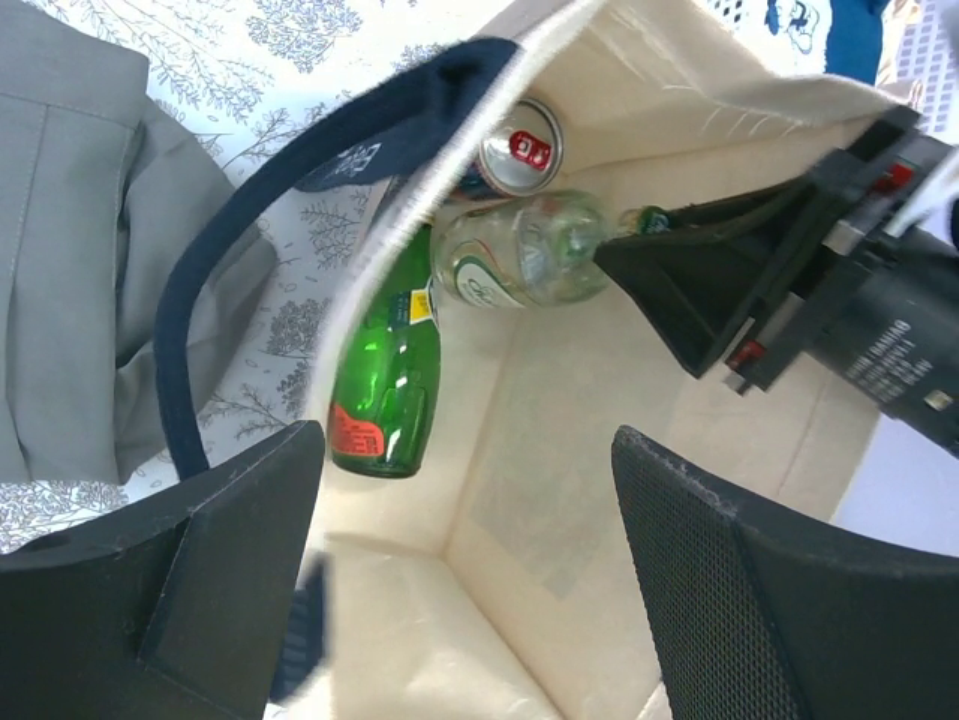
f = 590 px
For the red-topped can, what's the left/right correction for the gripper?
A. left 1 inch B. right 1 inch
B.
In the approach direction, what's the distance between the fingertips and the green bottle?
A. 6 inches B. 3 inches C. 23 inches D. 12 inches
A.
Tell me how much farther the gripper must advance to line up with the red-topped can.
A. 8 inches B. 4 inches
A.
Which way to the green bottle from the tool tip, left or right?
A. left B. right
A.
